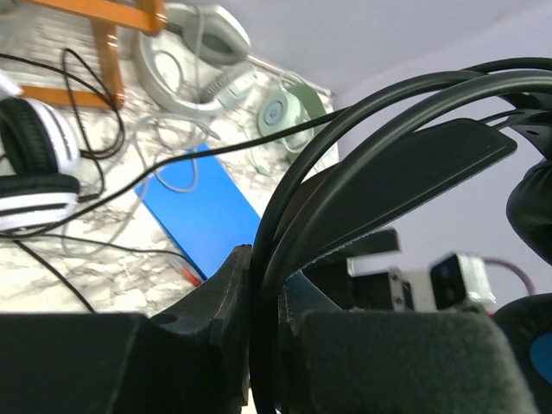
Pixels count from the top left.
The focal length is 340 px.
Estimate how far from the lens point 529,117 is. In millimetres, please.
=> Around 115 millimetres.
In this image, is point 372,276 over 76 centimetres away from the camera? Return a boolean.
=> False
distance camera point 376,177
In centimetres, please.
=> 11 centimetres, roughly.
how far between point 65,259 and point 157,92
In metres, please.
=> Around 0.28 metres, point to point.
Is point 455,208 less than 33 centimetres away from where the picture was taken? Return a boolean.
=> False
